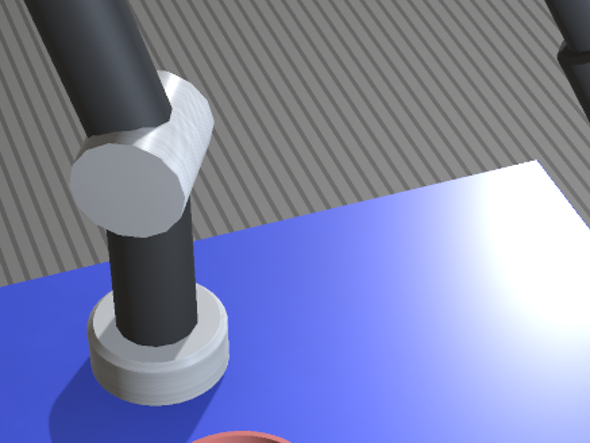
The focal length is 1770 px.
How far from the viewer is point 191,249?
1005 millimetres

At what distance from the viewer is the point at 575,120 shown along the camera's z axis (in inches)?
91.48

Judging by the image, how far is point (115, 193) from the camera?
946mm

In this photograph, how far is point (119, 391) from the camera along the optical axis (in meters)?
1.036

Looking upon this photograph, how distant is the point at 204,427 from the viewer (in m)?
1.027

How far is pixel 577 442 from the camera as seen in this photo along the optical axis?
3.331 ft

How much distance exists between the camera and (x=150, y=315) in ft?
3.325

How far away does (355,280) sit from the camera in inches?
44.32

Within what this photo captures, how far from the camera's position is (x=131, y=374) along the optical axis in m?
1.022
